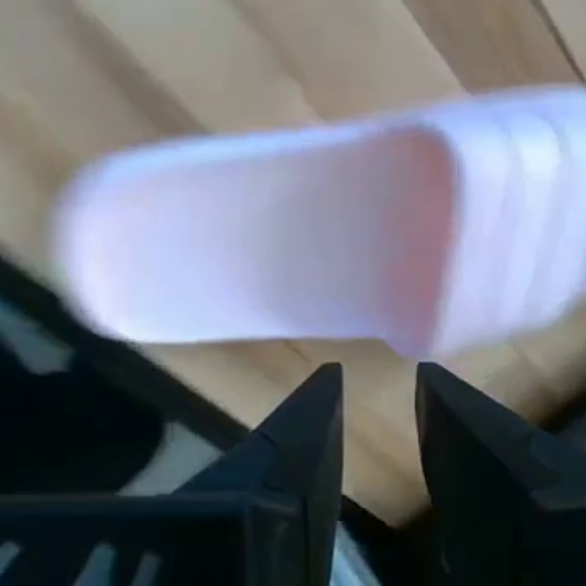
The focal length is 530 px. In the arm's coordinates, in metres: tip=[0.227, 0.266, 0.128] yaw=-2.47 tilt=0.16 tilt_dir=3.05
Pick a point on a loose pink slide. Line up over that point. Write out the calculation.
Loose pink slide: at (376, 220)
Going straight down, the gripper lands at: (328, 212)
Offset right in the picture ≈ 0.019 m
Offset up in the picture ≈ -0.002 m
Picture right, in the arm's axes = (cos(yaw), sin(yaw)) = (cos(-2.47), sin(-2.47)) = (-0.783, -0.622)
Picture up, in the arm's axes = (-sin(yaw), cos(yaw)) = (0.622, -0.783)
Move = offset right × picture right + offset up × picture up = 0.019 × (-0.783, -0.622) + (-0.002) × (0.622, -0.783) = (-0.016, -0.010) m
New position = tip + move = (0.227, 0.266) + (-0.016, -0.010) = (0.211, 0.256) m
Distance to move = √((-0.016)² + (-0.010)²) = 0.019 m
Lined up to begin with (within 0.02 m)? 0.019 < 0.02, so yes
